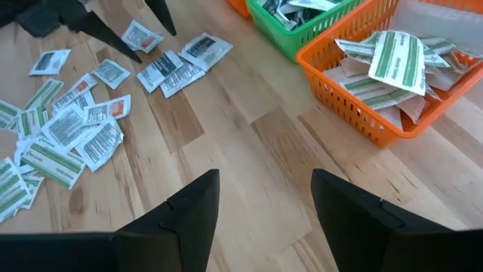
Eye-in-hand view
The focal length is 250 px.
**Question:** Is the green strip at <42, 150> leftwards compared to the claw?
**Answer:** Yes

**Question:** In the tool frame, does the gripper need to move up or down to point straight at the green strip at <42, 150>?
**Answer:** Down

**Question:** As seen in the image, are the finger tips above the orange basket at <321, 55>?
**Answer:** No

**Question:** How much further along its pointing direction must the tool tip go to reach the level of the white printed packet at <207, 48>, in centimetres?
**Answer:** Approx. 24.1 centimetres

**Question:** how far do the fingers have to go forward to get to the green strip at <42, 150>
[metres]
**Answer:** Approx. 0.170 metres

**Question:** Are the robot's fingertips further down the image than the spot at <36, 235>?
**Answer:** No

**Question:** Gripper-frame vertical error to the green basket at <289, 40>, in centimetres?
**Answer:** Up by 5.9 centimetres

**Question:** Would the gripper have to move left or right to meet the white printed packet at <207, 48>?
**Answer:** Left

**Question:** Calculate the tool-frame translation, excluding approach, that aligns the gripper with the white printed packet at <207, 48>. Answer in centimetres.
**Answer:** Left by 6.1 centimetres; up by 5.0 centimetres

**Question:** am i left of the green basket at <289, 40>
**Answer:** Yes

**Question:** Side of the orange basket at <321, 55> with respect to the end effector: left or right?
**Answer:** Right

